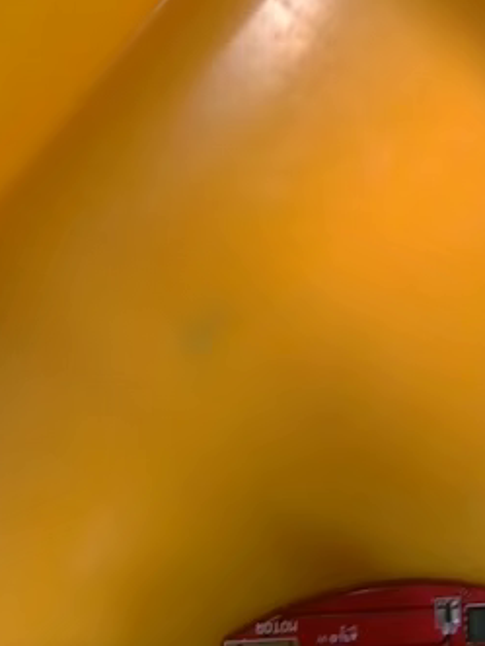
Operator: how far away is the surface at x=308, y=444 from the camera in this shot
Robot: about 10.9 centimetres
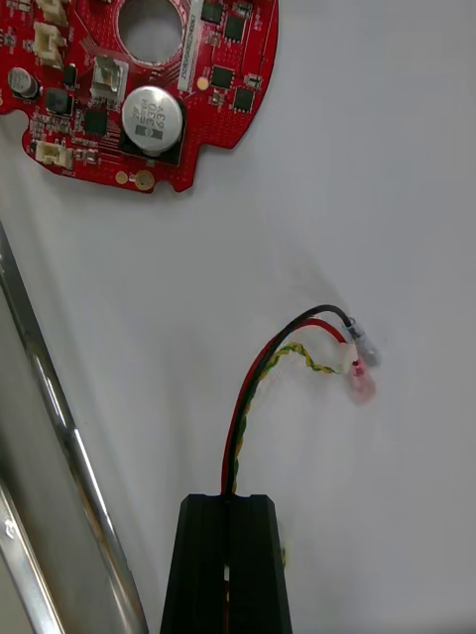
Operator: how far away is the surface at x=92, y=243 from the camera in this shot
Robot: about 13.2 centimetres
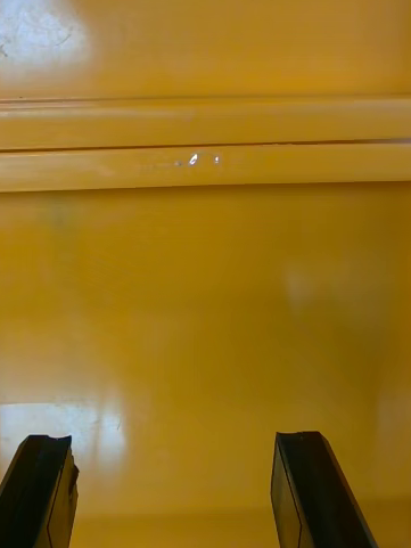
Operator: how far away is the yellow bin seen at x=191, y=284 from the camera in this shot
Robot: about 25.7 centimetres
